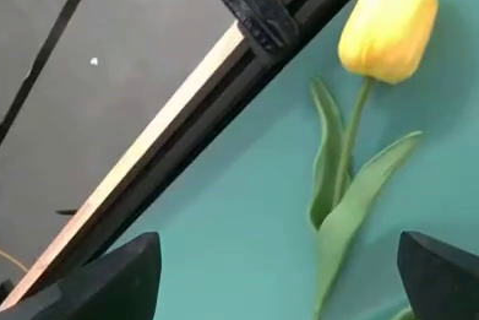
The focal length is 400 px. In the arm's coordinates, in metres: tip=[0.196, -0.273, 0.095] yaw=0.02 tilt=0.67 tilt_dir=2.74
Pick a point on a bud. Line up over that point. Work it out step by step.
Bud: pixel (388, 23)
Spot straight below the gripper: (394, 202)
Offset right in the picture ≈ 0.002 m
Offset up in the picture ≈ 0.074 m
Picture right, in the arm's axes = (cos(yaw), sin(yaw)) = (cos(0.02), sin(0.02)) = (1.000, 0.020)
Picture up, in the arm's axes = (-sin(yaw), cos(yaw)) = (-0.020, 1.000)
Move = offset right × picture right + offset up × picture up = 0.002 × (1.000, 0.020) + 0.074 × (-0.020, 1.000) = (0.001, 0.074) m
Target = tip + move = (0.196, -0.273) + (0.001, 0.074) = (0.197, -0.199) m
Distance to move = √(0.001² + 0.074²) = 0.074 m
Already lined up (within 0.02 m)? 0.074 ≥ 0.02, so no
